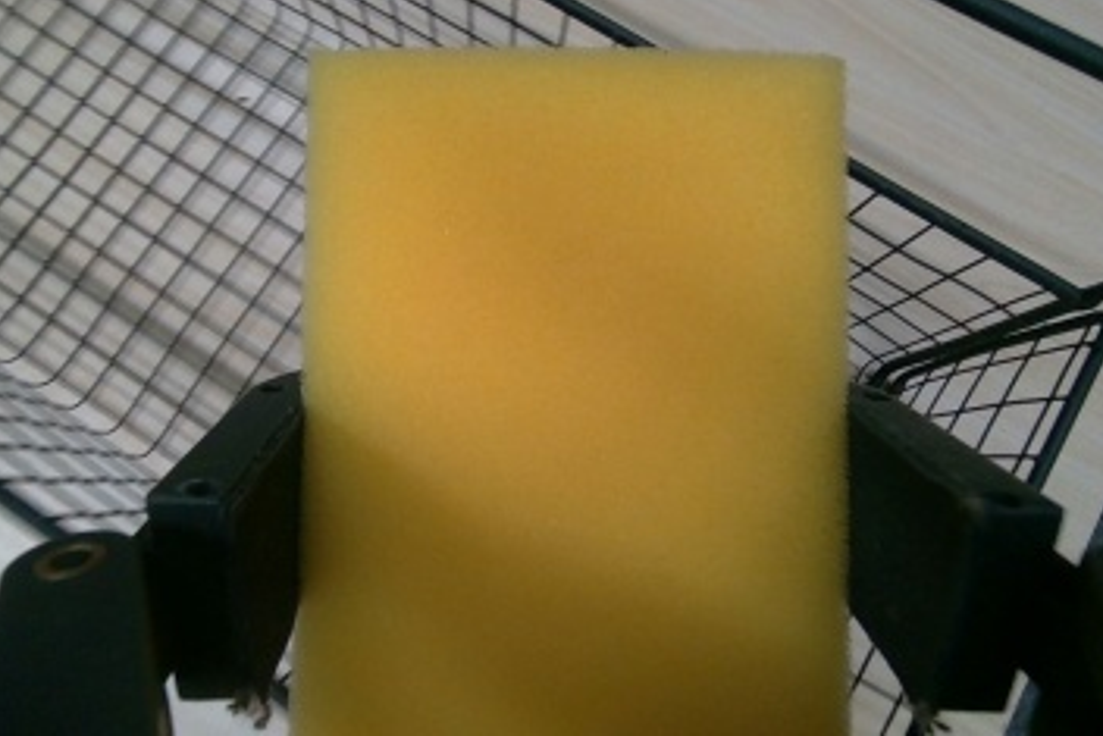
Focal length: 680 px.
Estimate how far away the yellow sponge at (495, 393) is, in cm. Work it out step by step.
Real size ≈ 6.6 cm
Edge pixels: (305, 393), (844, 393)
Apparent size = 844 - 305 = 539 px
Distance from the camera = focal length * real size / apparent size = 680 * 6.6 / 539 = 8.3 cm
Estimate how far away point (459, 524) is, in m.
0.080
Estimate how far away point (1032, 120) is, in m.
0.220
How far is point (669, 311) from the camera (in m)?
0.081
